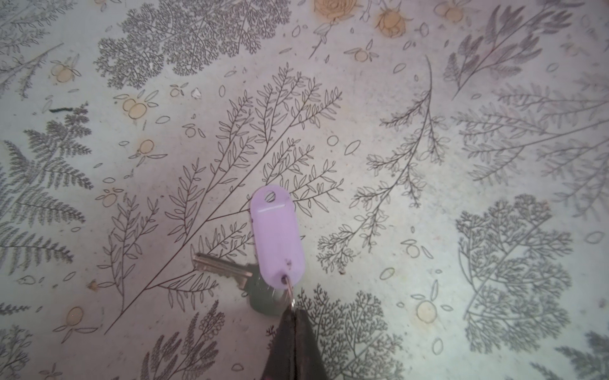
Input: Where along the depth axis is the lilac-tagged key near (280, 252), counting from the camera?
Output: Depth: 10.5 cm.
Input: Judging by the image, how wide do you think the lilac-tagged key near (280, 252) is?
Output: I'd estimate 2.2 cm.
